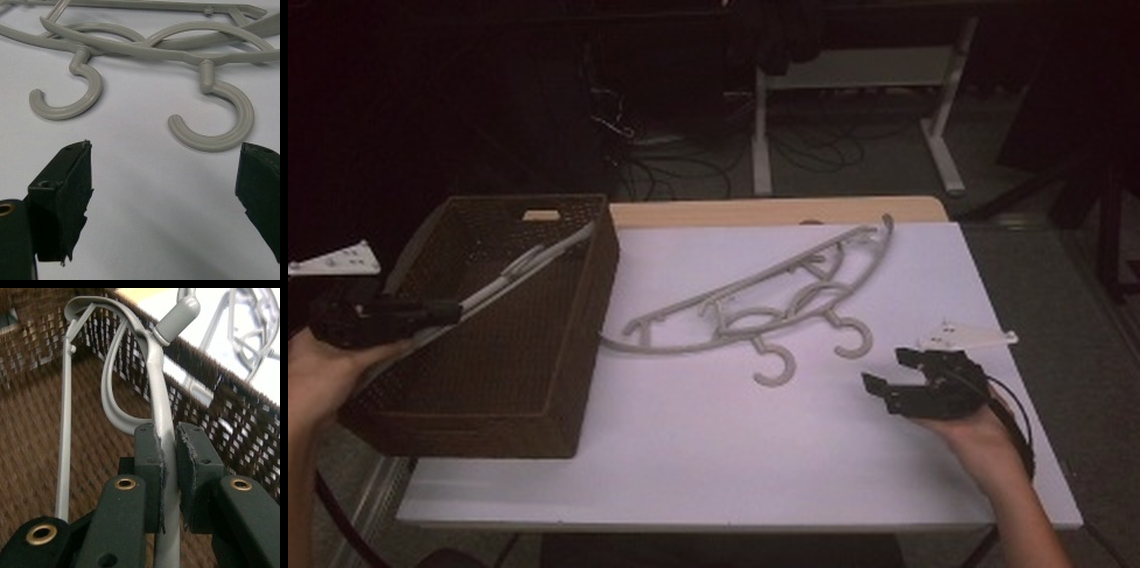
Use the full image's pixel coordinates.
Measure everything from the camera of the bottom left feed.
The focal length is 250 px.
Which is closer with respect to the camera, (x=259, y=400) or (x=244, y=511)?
(x=244, y=511)

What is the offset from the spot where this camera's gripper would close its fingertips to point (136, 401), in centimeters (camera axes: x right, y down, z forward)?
(-1.6, -4.1, 21.7)

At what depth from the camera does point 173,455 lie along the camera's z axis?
0.310 feet

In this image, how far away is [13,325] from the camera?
0.990 feet

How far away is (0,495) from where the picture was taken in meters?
0.253

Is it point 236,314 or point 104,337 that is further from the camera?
point 236,314

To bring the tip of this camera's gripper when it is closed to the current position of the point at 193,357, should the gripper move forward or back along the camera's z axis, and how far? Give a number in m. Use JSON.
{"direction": "forward", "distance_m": 0.115}

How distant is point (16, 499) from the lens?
0.251 m

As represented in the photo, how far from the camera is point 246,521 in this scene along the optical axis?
2.18 inches

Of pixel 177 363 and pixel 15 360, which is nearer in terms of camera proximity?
pixel 177 363

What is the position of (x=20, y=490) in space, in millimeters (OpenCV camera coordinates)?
(-121, 63, 257)

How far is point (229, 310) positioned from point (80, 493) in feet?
1.472

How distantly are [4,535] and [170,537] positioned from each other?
211 millimetres

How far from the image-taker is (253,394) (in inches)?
7.87

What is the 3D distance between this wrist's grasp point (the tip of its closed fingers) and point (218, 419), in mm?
145

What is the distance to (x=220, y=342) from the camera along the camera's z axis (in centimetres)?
43.6

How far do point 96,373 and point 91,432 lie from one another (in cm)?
9.5

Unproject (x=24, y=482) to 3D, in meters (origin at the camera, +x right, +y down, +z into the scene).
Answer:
(-0.120, 0.056, 0.262)

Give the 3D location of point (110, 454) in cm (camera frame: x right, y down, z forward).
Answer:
(-3.3, 2.9, 28.4)

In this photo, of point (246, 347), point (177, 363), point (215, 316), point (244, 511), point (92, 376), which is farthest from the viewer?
point (215, 316)

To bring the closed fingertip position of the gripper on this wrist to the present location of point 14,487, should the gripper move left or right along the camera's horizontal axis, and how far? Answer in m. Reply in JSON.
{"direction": "left", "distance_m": 0.140}

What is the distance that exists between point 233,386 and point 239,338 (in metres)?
0.278

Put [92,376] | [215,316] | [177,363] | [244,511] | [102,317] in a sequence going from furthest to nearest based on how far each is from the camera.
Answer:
[215,316] → [92,376] → [102,317] → [177,363] → [244,511]

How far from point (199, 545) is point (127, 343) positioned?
0.230m

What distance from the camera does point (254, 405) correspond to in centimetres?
20.3

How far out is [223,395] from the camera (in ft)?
0.735

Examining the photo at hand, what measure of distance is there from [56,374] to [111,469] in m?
0.162
